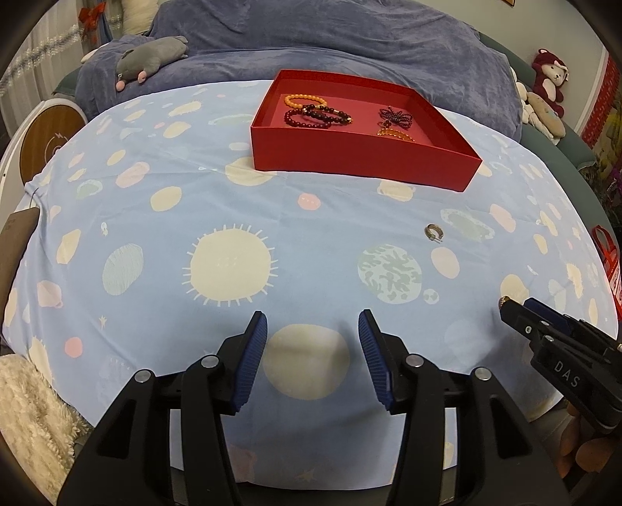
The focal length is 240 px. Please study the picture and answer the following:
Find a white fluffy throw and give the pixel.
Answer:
[27,408]

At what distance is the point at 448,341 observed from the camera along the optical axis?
5.53 inches

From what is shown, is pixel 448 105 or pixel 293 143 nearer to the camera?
pixel 293 143

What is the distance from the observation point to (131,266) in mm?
151

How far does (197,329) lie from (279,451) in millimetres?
89

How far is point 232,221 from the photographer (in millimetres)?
183

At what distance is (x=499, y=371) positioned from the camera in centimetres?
12.5

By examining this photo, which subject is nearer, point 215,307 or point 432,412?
point 432,412

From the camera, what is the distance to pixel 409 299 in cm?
15.8

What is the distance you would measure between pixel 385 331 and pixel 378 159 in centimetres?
15.5

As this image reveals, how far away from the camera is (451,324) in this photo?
0.486 feet

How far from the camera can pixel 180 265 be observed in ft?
0.515

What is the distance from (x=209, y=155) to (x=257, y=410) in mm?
246

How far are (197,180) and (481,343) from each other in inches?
11.32

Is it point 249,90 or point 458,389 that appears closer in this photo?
point 458,389

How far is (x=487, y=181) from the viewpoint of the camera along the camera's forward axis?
0.266 meters

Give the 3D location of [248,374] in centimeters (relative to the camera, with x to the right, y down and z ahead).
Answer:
(-2.5, 4.9, 8.6)

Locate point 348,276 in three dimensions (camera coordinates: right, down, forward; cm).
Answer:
(2.6, 1.6, 16.5)

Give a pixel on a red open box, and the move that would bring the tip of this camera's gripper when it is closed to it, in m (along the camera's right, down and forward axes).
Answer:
(361, 155), offset (0.047, -0.125, 0.076)
